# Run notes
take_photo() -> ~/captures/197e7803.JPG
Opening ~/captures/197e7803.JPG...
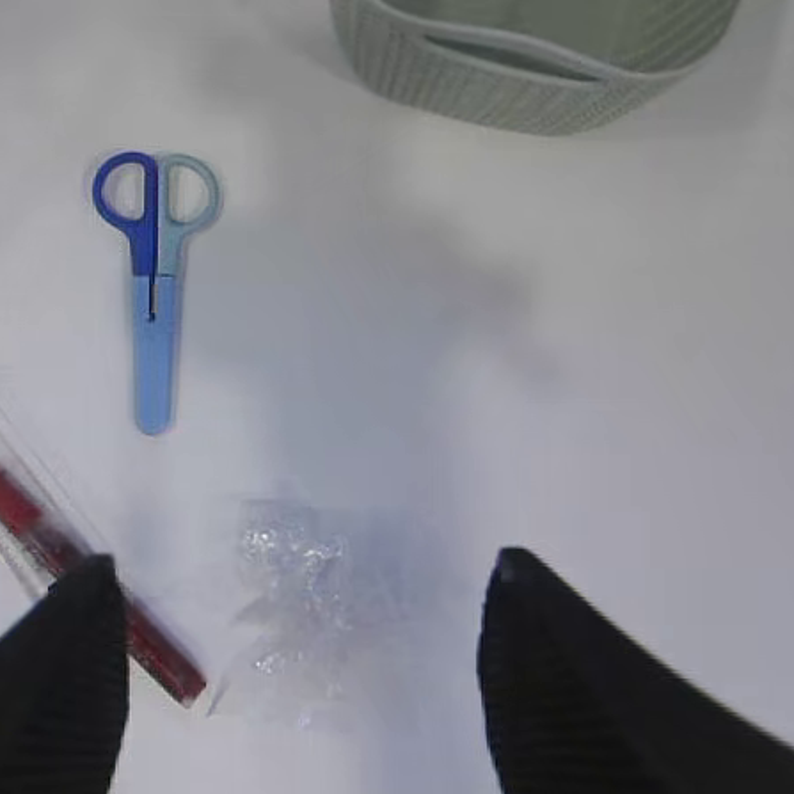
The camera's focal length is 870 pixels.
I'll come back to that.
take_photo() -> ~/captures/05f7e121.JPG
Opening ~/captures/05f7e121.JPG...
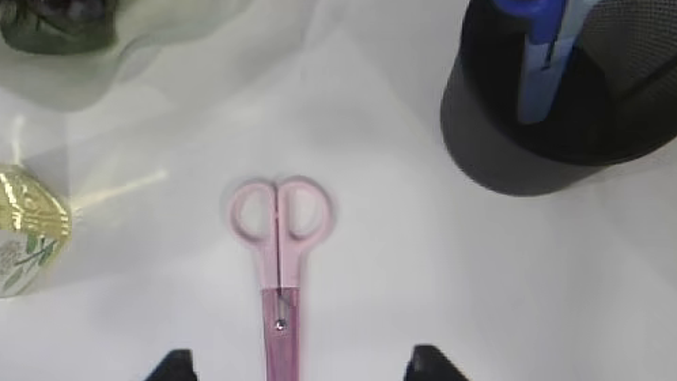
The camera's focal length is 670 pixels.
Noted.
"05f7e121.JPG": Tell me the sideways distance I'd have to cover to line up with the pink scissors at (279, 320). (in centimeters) left 0.6 centimetres
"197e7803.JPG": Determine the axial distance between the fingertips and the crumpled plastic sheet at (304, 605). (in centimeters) about 19.7 centimetres
